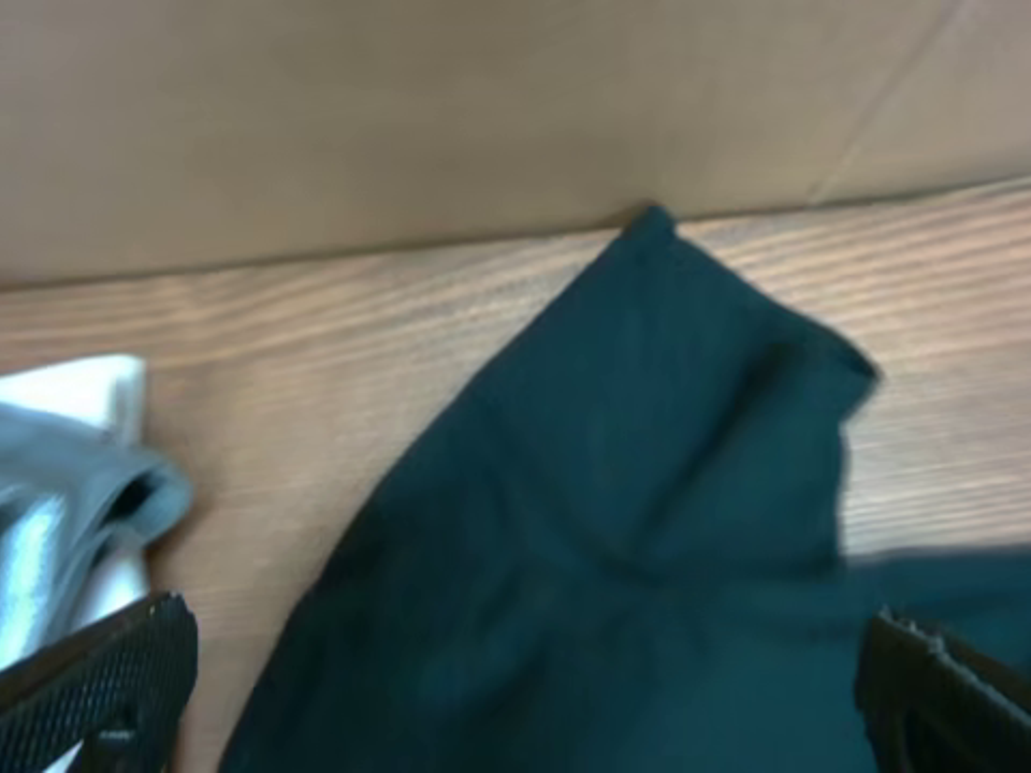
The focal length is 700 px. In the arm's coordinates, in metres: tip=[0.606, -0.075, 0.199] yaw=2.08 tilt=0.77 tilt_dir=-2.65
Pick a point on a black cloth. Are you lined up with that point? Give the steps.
Black cloth: pixel (587, 604)
Where the gripper would land if lowered vertically: (521, 621)
Offset right in the picture ≈ 0.028 m
Offset up in the picture ≈ 0.006 m
Picture right, in the arm's axes = (cos(yaw), sin(yaw)) = (cos(2.08), sin(2.08)) = (-0.487, 0.873)
Picture up, in the arm's axes = (-sin(yaw), cos(yaw)) = (-0.873, -0.487)
Move = offset right * picture right + offset up * picture up = 0.028 * (-0.487, 0.873) + 0.006 * (-0.873, -0.487) = (-0.019, 0.022) m
Goal = tip + move = (0.606, -0.075) + (-0.019, 0.022) = (0.587, -0.053) m
Length of the move = sqrt((-0.019)^2 + 0.022^2) = 0.029 m
Lined up (within 0.02 m)? 0.029 >= 0.02, so no
